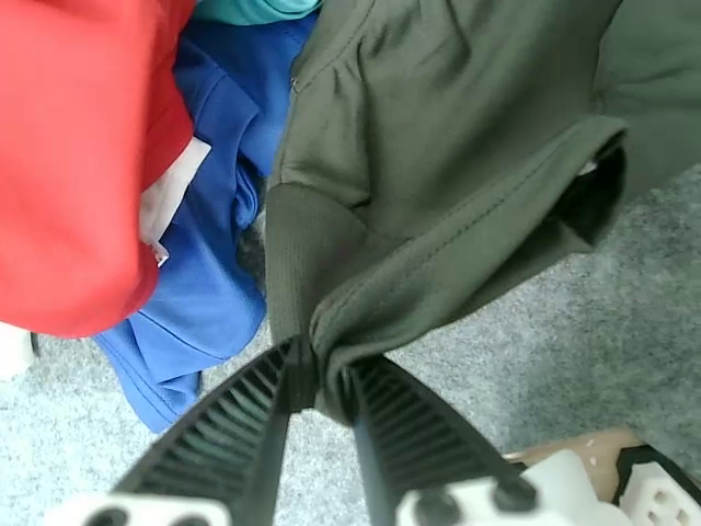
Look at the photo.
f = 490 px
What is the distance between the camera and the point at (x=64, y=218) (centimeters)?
13.6

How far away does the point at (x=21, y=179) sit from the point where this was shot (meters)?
0.131

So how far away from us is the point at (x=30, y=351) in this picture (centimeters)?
28.9

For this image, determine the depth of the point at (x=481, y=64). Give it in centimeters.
19.8

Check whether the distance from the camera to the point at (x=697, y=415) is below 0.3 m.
yes

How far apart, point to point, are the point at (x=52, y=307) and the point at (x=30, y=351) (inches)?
7.1

